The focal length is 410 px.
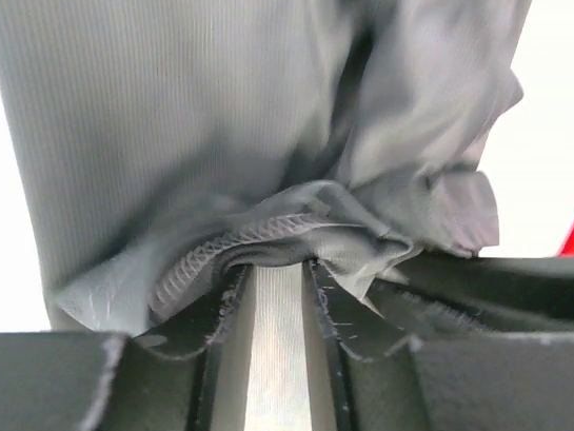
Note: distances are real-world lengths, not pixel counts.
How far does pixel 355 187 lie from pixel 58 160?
10.1 centimetres

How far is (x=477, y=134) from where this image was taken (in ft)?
0.629

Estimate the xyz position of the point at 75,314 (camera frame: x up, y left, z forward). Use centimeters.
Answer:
(-2.9, 6.3, 12.1)

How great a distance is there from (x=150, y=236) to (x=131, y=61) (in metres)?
0.050

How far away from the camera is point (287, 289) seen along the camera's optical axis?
0.164 meters

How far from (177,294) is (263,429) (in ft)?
0.378

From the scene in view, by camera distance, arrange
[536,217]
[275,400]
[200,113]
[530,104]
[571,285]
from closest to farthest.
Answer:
[200,113] < [571,285] < [275,400] < [530,104] < [536,217]

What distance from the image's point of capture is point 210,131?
12.3 centimetres

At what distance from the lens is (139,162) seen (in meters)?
0.116

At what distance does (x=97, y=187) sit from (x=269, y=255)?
0.187ft

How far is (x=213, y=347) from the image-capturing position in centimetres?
8.1

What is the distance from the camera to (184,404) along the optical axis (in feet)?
0.199

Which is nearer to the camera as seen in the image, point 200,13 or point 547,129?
point 200,13

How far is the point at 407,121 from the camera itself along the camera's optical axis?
0.499ft

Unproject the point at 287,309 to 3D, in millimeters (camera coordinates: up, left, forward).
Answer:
(-39, 0, 172)

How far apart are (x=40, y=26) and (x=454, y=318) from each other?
15.9cm

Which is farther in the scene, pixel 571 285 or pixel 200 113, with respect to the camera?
pixel 571 285

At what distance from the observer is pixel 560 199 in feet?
1.119

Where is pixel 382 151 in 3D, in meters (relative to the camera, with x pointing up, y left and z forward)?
(0.025, -0.036, 0.157)

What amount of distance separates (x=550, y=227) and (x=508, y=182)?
123mm

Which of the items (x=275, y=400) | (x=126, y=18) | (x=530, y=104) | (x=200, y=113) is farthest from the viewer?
(x=530, y=104)

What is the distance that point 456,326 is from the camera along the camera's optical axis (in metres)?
0.156

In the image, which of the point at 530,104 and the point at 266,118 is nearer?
the point at 266,118
